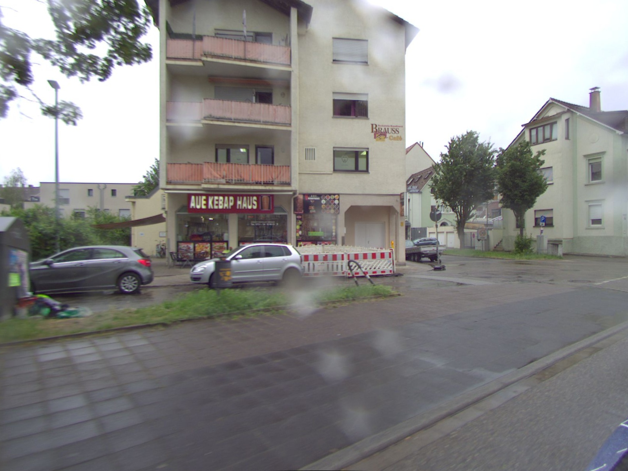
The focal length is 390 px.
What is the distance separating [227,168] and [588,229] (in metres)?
28.8

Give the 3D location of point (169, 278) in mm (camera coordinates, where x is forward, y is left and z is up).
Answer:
(14667, 5410, -1555)

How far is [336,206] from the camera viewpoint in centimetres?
2018

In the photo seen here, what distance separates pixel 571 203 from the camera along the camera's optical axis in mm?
31151

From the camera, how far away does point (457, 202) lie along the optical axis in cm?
3860

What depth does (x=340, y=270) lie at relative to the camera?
15.9 m

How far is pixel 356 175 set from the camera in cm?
2031

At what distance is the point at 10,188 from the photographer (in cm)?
7579

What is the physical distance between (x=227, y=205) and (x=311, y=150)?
5028 mm

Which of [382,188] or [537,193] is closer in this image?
[382,188]

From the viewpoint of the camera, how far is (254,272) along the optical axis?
42.6 ft

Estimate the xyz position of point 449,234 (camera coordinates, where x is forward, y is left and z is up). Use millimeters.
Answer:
(49571, -17357, 162)

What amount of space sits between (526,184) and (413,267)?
13.7 m

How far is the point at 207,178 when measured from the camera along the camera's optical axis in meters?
17.7

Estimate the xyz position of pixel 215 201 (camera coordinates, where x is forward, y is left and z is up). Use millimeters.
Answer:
(19354, 4891, 1593)

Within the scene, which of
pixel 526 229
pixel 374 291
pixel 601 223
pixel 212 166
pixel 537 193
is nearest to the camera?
pixel 374 291

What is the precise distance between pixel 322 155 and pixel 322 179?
1.21 meters

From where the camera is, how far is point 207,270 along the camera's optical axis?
12.3m

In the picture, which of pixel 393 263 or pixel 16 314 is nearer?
pixel 16 314

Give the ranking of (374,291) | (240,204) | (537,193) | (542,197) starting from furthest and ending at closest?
1. (542,197)
2. (537,193)
3. (240,204)
4. (374,291)

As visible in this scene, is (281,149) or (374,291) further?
(281,149)

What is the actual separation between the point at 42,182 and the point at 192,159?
176 ft

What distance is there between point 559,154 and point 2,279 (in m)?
36.1
